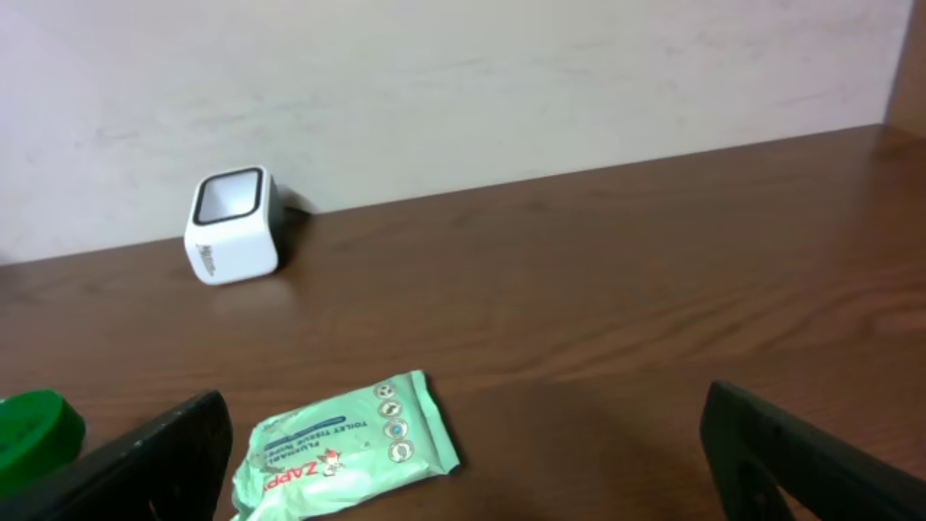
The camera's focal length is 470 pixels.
TCP correction for the wipes pack: Left 6.2 centimeters and down 13.3 centimeters
fingertip-to-scanner distance: 44.2 centimeters
end effector to the wipes pack axial: 12.2 centimeters
